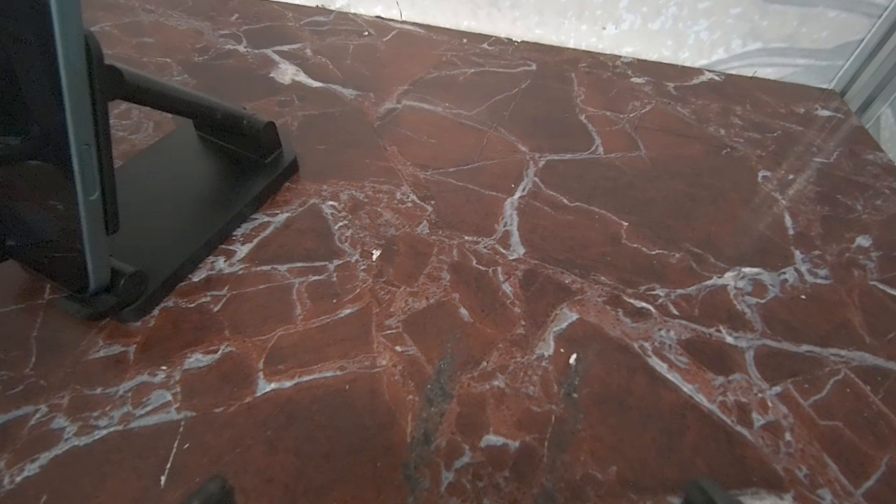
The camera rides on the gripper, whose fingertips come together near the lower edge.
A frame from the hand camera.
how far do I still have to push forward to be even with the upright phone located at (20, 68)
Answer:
8.3 centimetres or so.
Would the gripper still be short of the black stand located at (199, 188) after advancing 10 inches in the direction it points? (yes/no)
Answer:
no
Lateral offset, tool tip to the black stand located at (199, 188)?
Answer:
Maybe 12.5 centimetres left.
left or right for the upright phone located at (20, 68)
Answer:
I'd say left.
